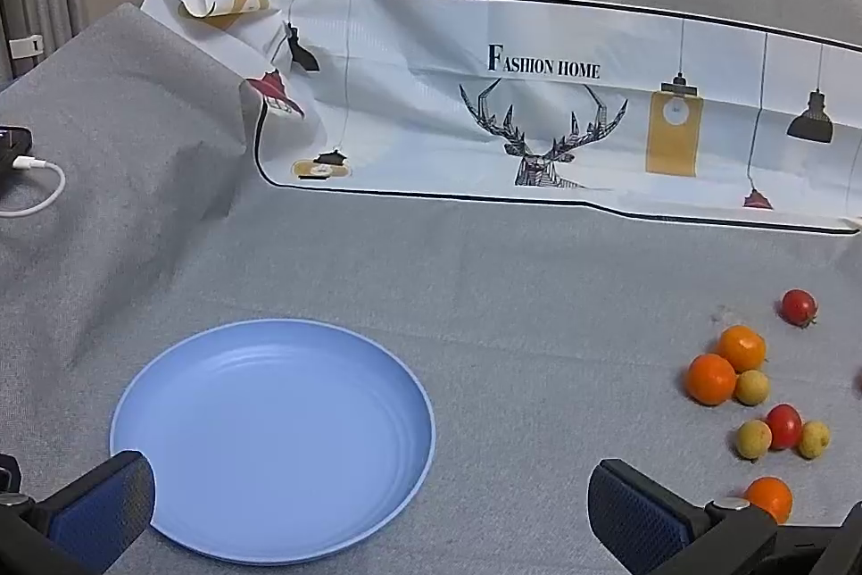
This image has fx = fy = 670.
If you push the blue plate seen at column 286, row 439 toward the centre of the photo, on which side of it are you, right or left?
left
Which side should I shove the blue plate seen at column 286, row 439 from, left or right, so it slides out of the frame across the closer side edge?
right
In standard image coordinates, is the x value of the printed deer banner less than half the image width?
no
